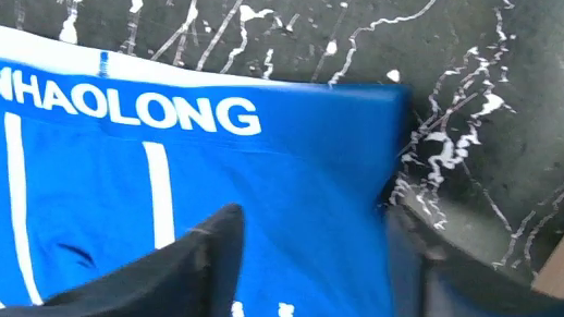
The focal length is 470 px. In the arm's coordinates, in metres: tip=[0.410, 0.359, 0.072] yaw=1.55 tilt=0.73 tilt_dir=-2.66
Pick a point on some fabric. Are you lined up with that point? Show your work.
Fabric: pixel (63, 150)
Spot straight below the gripper: (361, 177)
Offset right in the picture ≈ -0.165 m
Offset up in the picture ≈ -0.002 m
Picture right, in the arm's axes = (cos(yaw), sin(yaw)) = (cos(1.55), sin(1.55)) = (0.021, 1.000)
Picture up, in the arm's axes = (-sin(yaw), cos(yaw)) = (-1.000, 0.021)
Move = offset right × picture right + offset up × picture up = -0.165 × (0.021, 1.000) + (-0.002) × (-1.000, 0.021) = (-0.001, -0.165) m
Target = tip + move = (0.410, 0.359) + (-0.001, -0.165) = (0.409, 0.194) m
Distance to move = √((-0.001)² + (-0.165)²) = 0.165 m
Lined up (within 0.02 m)? 0.165 ≥ 0.02, so no
